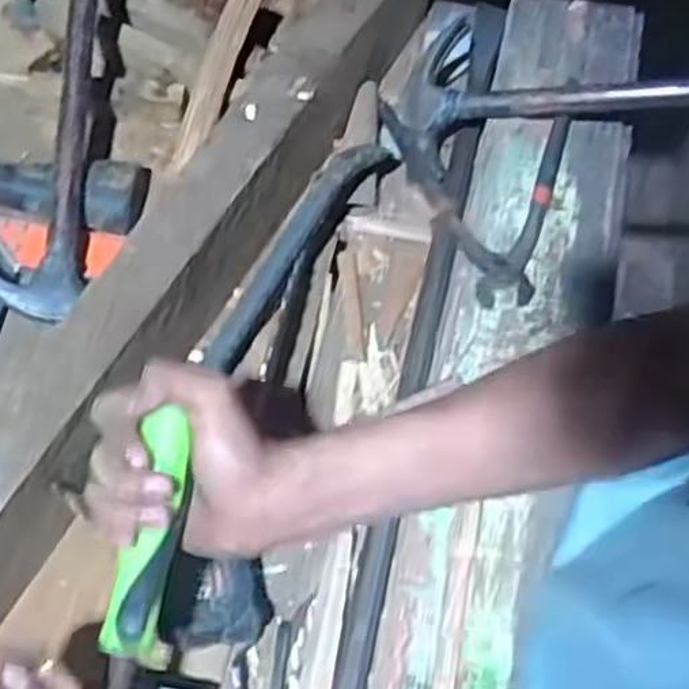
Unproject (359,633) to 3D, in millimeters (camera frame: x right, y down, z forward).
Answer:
(10, 180, 579)

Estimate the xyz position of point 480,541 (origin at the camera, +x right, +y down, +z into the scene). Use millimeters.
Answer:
(83, 120, 559)

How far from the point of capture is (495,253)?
2.122 ft

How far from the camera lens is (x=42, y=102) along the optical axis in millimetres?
727

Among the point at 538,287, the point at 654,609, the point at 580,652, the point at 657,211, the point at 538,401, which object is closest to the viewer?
the point at 654,609

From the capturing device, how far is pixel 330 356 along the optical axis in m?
0.66

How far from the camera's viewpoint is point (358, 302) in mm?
680

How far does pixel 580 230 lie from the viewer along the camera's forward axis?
661 millimetres

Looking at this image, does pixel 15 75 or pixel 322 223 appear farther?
pixel 15 75

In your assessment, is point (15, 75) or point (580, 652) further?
point (15, 75)

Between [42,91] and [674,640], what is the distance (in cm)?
61.0

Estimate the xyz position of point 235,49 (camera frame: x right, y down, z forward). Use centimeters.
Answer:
(-8.6, -23.6, 73.0)

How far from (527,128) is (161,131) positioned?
0.956 ft

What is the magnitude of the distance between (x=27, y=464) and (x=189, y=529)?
0.10m

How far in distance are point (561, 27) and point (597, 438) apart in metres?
0.42

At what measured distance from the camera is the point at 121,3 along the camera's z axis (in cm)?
76.8

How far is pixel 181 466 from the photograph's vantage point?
46.2cm

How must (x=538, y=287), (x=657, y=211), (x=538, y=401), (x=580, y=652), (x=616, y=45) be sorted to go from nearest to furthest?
(x=580, y=652) < (x=538, y=401) < (x=538, y=287) < (x=616, y=45) < (x=657, y=211)

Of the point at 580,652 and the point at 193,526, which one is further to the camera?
the point at 193,526

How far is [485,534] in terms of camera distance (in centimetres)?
55.9

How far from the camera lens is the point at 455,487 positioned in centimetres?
48.3

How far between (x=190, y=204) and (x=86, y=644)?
0.28 m

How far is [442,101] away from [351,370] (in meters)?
0.22
